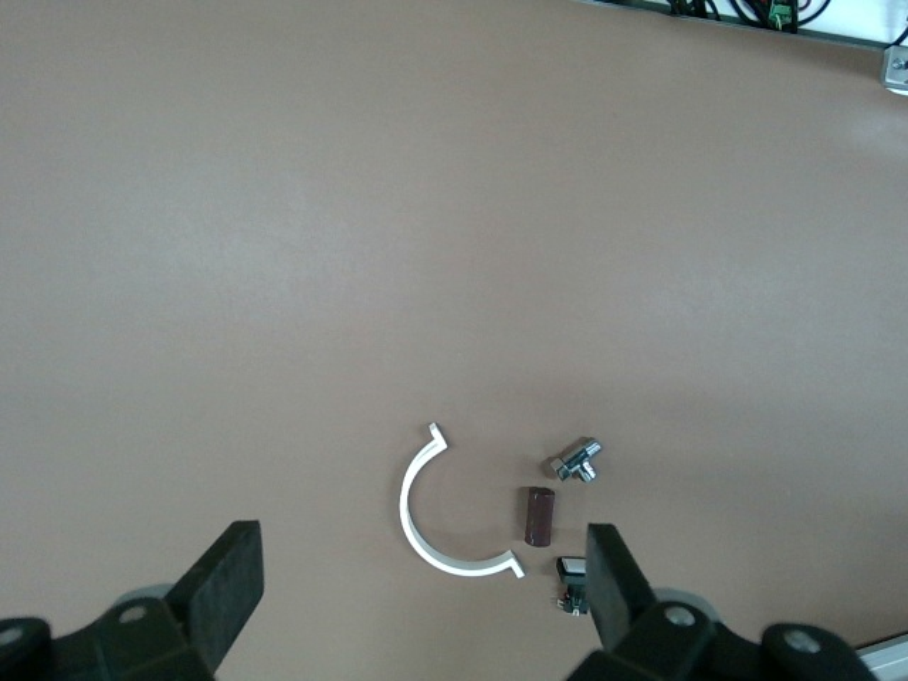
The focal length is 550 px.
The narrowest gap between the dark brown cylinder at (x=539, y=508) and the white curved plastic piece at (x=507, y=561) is 2.2 cm.
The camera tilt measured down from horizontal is 86 degrees.
